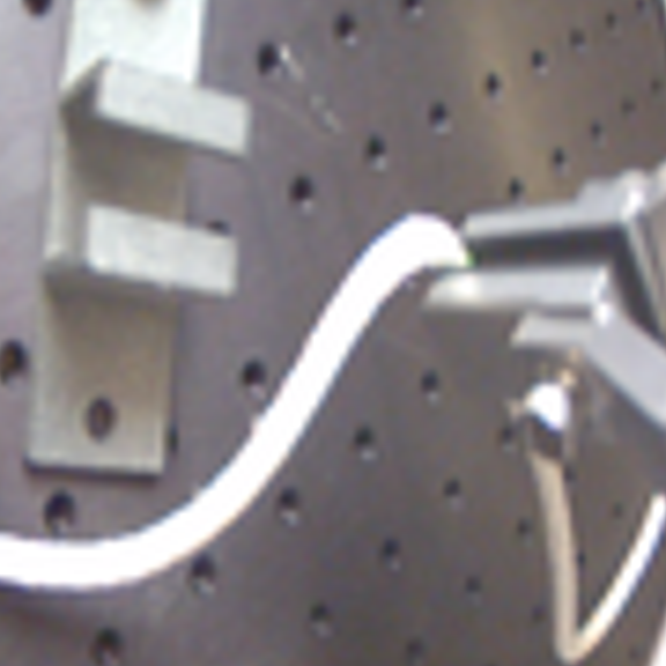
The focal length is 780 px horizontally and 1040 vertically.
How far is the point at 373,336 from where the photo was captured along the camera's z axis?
19.5 cm

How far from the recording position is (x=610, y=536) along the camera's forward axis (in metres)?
0.26

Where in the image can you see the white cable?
[307, 381]

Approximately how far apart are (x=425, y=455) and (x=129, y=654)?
88 mm

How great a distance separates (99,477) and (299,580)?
55 mm

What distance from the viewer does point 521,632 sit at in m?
0.24

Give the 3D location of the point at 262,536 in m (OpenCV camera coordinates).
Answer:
(-0.016, 0.035, 0.176)

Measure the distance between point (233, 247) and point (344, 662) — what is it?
0.09 meters

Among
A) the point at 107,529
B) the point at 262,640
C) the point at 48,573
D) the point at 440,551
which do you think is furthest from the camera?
the point at 440,551

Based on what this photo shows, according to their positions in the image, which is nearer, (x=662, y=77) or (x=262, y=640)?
(x=262, y=640)

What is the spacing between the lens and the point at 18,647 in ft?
0.46

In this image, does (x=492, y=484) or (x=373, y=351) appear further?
(x=492, y=484)

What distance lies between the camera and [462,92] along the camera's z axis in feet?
0.70

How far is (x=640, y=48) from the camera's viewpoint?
273mm

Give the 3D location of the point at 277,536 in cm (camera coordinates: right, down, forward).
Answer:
(-1.3, 3.6, 17.9)

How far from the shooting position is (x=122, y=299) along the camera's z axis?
15.2cm

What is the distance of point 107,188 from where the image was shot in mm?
148

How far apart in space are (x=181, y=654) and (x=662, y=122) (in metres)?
0.23
